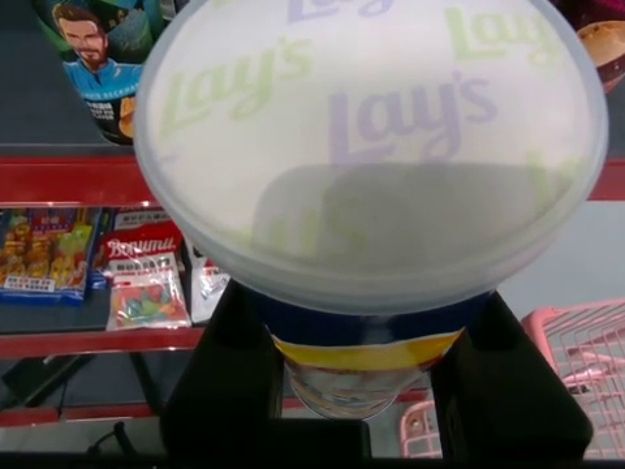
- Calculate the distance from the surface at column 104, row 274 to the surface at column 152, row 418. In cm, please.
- About 48.1 cm.
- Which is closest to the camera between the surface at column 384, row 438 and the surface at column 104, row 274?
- Should be the surface at column 104, row 274.
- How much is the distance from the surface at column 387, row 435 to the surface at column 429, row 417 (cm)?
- roughly 14.1 cm
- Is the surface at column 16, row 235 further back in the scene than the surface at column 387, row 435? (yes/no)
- No.
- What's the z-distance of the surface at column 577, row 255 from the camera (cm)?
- The depth is 140.7 cm.
